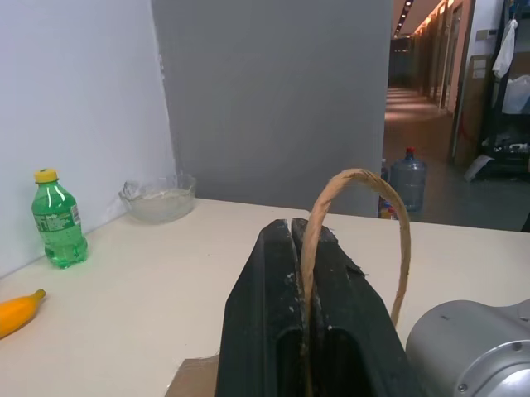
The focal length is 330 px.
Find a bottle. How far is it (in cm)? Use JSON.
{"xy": [54, 207], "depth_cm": 49.2}
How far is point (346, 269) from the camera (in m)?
0.069
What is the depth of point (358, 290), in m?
0.064
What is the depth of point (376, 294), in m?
0.064
